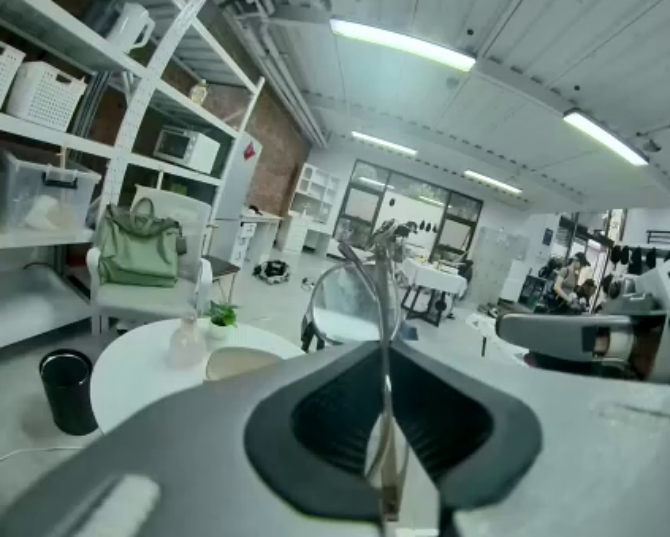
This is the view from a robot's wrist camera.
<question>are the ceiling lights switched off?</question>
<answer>no, they're on</answer>
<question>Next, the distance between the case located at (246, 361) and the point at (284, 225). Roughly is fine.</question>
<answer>4.3 meters</answer>
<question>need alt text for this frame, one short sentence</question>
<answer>Wide-angle view from a gripper camera of a bright workshop with metal shelves, a round white table and people in the background.</answer>
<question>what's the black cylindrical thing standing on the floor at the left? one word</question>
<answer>bin</answer>
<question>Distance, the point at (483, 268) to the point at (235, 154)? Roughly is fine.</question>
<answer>4.4 meters</answer>
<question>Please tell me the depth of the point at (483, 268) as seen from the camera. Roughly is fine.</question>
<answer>4.0 meters</answer>
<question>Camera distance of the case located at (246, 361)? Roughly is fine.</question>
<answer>0.5 meters</answer>
